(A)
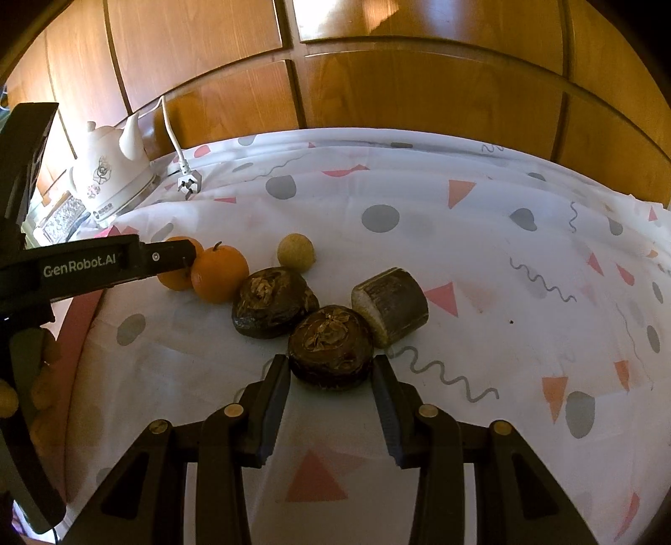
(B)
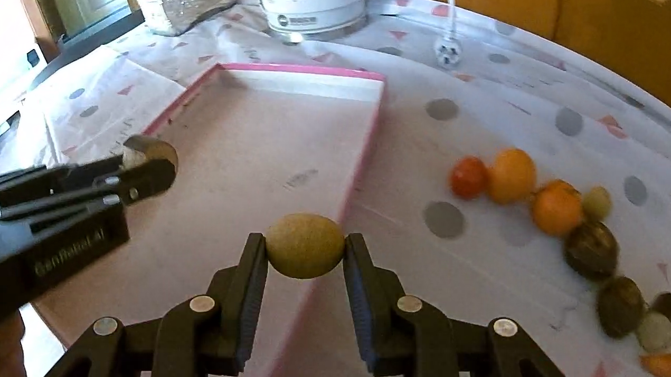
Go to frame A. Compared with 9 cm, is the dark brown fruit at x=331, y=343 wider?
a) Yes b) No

b)

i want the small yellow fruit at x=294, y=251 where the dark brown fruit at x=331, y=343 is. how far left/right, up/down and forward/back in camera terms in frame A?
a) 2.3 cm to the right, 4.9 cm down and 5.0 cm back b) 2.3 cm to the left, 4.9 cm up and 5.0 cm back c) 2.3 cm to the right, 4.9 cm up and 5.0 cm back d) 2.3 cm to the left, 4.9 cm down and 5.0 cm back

a)

